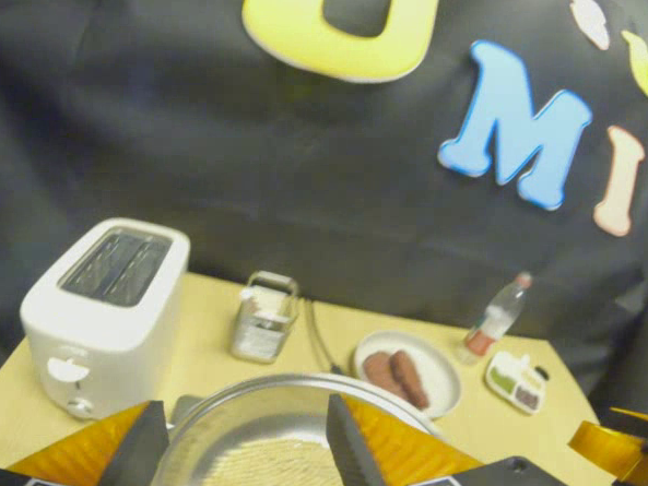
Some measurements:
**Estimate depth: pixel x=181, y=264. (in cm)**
37.4

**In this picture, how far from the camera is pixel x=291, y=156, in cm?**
55.1

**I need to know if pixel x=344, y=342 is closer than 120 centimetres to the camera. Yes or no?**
Yes

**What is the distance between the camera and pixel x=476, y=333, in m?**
0.650

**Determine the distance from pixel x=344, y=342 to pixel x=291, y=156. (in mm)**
372

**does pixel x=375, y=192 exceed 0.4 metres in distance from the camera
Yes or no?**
Yes

